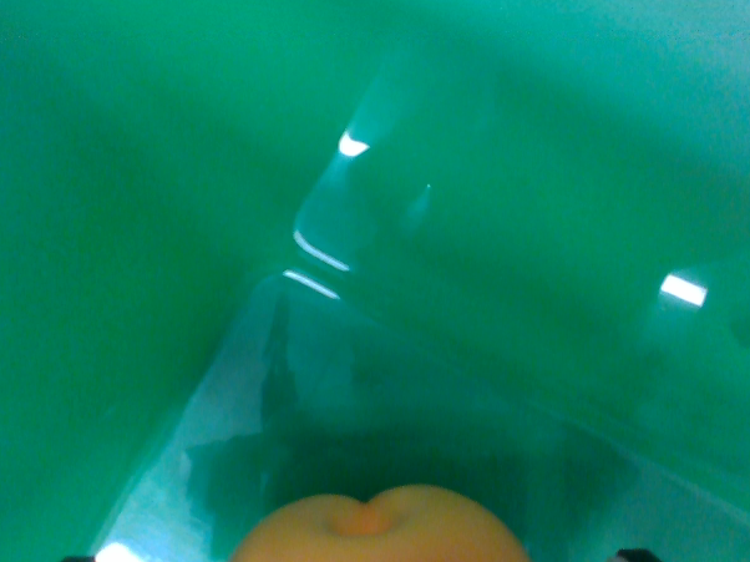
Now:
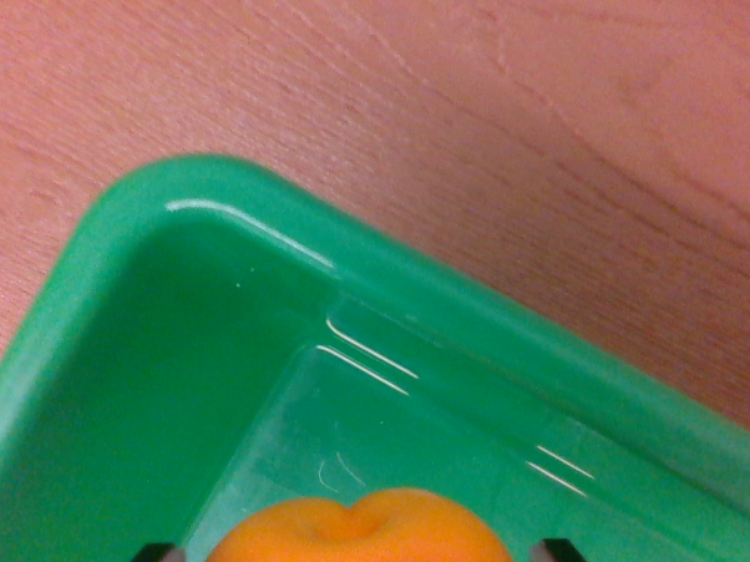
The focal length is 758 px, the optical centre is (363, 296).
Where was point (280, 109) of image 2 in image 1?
out of view
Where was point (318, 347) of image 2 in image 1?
[285, 273]
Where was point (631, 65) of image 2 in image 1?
out of view
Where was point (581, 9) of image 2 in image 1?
out of view
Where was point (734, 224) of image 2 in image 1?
out of view
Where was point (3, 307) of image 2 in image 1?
out of view
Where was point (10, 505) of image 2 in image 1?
out of view
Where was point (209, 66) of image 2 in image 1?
out of view
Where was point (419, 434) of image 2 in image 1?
[440, 401]
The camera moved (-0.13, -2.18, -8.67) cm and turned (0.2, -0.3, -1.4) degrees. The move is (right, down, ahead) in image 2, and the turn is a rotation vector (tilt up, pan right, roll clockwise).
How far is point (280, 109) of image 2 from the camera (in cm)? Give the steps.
Match in image 1: out of view, so can't triangulate
Depth: about 26.5 cm
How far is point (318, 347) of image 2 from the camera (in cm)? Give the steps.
Match in image 1: (285, 273)
Lens distortion: small
Corrected for the turn = (285, 273) rotated by (-0.2, 0.3, 1.4) degrees = (290, 274)
Disparity in y = 274 - 347 = -73 px
Pixels from centre = 274 - 296 = -22 px
Depth = (focal length * move down - pixels from centre * move ahead) / disparity = (758 * (-2.18) - (-22) * (-8.67)) / (-73) = (-1652.44 - 190.74) / (-73) = -1843.18 / (-73) = 25.2 cm
